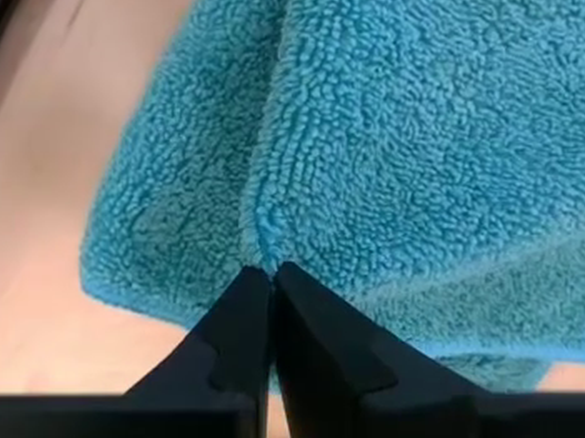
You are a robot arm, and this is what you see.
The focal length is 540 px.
[request] Checking: how far is the spot at <259, 60> from my camera right now?
[reply] Roughly 0.119 meters.
[request] which is deeper the spot at <400, 308> or the spot at <80, 333>
[reply] The spot at <80, 333>.
[request] Order the spot at <262, 257> and the spot at <534, 260> by distance to the camera: which is closest?
[reply] The spot at <262, 257>.
[request] What depth would a depth sensor at the camera report for the spot at <560, 95>?
[reply] Roughly 0.137 meters.
